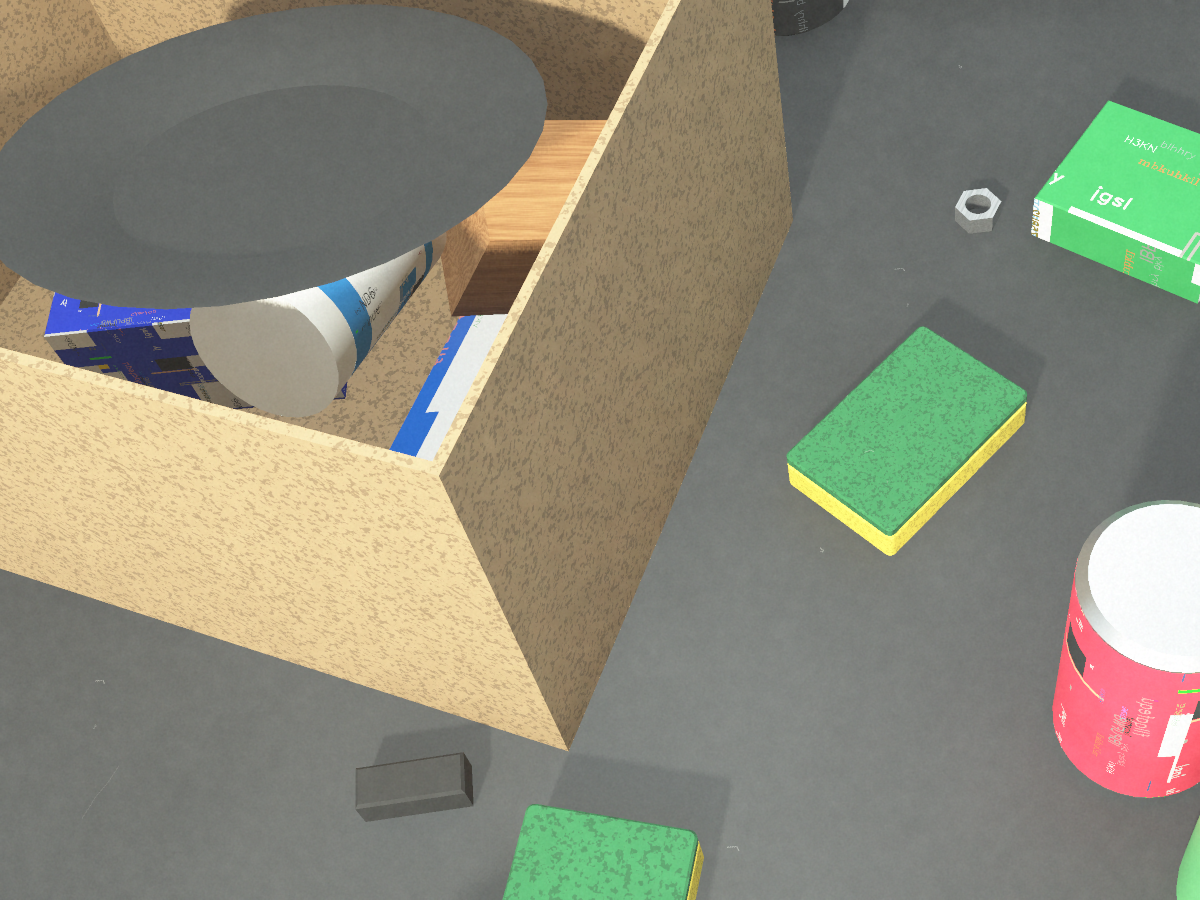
The distance between the lens and the nut near <975, 202> is 0.793 m.
The distance between the lens and the sponge near <906, 439> is 0.702 m.
The distance between the lens and the plate near <266, 156> is 0.664 m.
